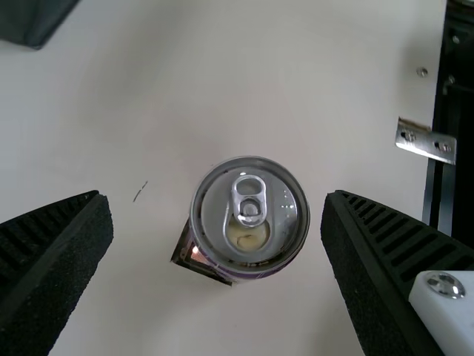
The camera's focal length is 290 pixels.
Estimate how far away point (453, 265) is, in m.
0.072
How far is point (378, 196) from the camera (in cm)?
29.9
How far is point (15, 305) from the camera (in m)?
0.065
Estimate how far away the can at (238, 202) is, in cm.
12.8
